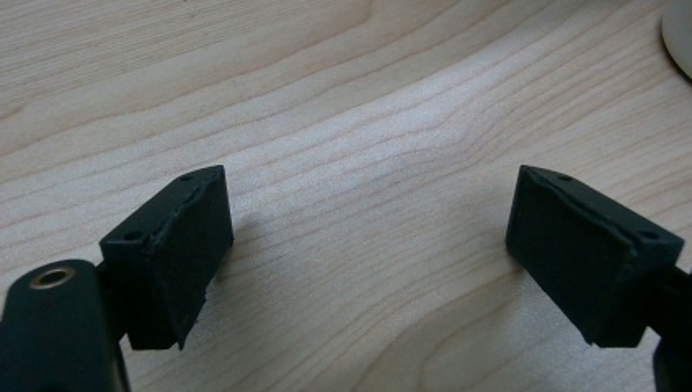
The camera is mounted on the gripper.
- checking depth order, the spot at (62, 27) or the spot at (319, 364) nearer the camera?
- The spot at (319, 364) is closer to the camera.
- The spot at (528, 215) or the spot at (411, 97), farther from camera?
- I'd go with the spot at (411, 97).
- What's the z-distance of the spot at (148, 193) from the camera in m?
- About 0.107m.
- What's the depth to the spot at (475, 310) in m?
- Close to 0.094m.
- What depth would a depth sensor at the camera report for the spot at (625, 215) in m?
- 0.067m or so.
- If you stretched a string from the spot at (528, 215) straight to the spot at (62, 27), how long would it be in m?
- About 0.174m apart.
